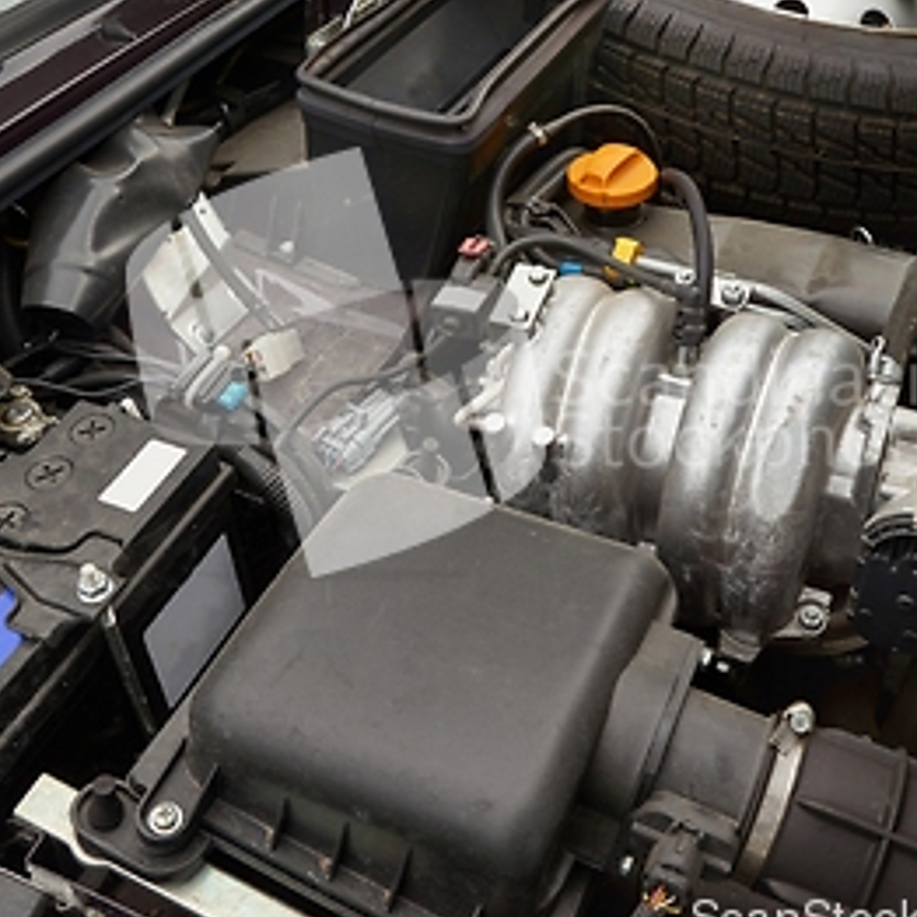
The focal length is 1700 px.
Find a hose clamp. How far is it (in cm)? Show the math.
Pixel: (775, 789)
Endpoints: (747, 883), (803, 705)
Apparent size = √((803 - 747)² + (883 - 705)²) = 187 px
Real size ≈ 9.4 cm
Depth = focal length · real size / apparent size = 1700 · 9.4 / 187 = 85.5 cm
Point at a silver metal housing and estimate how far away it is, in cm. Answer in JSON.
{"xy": [712, 449], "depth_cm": 98.1}
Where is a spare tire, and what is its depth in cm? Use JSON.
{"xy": [817, 40], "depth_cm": 128.5}
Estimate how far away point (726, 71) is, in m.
1.295
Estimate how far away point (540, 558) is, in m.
0.901
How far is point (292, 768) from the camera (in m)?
0.831
